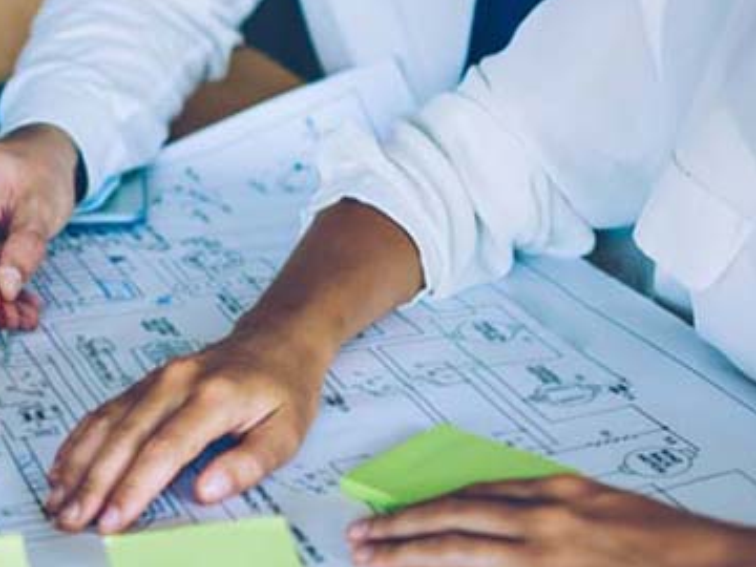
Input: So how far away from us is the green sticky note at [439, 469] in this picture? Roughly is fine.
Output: Its depth is about 101 centimetres.
